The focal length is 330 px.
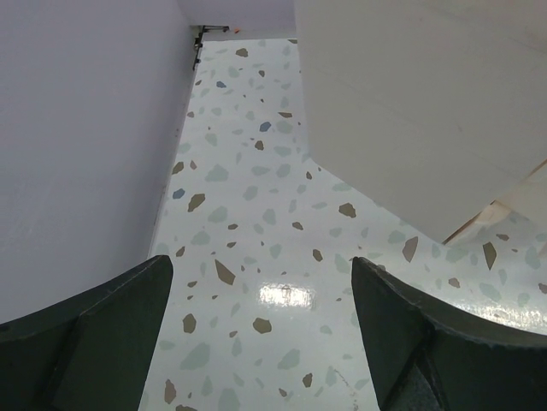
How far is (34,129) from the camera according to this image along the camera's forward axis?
0.861ft

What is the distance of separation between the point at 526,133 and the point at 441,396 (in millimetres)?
136

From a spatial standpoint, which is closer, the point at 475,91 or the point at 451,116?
the point at 475,91

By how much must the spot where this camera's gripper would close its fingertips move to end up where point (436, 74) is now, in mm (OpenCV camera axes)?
(85, -90, 14)

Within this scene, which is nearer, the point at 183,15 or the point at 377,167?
the point at 377,167

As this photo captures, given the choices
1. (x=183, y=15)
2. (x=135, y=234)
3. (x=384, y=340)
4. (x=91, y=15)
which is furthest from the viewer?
(x=183, y=15)

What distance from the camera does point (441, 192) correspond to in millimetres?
244

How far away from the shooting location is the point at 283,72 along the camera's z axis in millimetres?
435

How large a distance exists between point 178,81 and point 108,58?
14.3 cm

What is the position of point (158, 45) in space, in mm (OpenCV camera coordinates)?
(-156, -210, 429)

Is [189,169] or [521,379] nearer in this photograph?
[521,379]

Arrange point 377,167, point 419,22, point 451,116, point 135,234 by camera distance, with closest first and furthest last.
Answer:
1. point 419,22
2. point 451,116
3. point 377,167
4. point 135,234

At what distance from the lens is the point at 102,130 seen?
0.336 meters

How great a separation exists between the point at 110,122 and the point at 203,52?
0.188m

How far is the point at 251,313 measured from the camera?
13.14 inches

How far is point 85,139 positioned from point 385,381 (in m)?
0.327

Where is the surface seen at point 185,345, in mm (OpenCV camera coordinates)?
(-94, 137, 332)

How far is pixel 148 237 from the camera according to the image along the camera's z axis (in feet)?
1.352

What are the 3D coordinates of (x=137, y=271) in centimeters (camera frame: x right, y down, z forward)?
(-5.1, 2.3, 11.9)

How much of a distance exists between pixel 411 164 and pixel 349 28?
0.104m

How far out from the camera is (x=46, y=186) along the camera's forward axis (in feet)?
0.906

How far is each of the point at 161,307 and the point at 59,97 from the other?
24.6 centimetres

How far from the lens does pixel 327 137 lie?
0.311 meters

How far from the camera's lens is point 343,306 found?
324mm

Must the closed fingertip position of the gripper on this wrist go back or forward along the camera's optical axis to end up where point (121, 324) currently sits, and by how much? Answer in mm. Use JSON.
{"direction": "back", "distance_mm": 49}

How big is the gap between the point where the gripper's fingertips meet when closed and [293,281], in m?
0.198

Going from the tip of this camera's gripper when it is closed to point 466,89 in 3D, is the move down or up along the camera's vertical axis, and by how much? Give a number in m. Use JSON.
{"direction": "up", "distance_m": 0.080}
